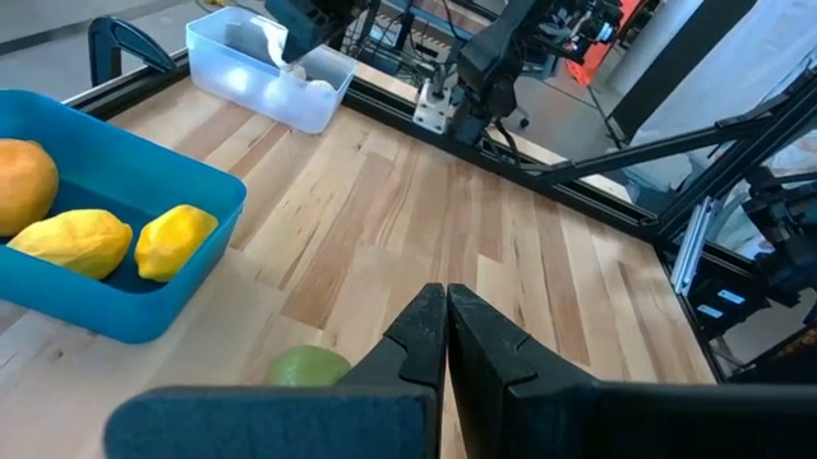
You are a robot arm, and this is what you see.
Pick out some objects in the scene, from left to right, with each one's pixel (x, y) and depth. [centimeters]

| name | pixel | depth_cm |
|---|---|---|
| yellow fruit | [91, 242] | 26.1 |
| blue plastic bin | [100, 165] | 32.5 |
| yellow fruit | [166, 244] | 28.1 |
| clear plastic container | [229, 56] | 46.9 |
| green fruit | [307, 366] | 26.4 |

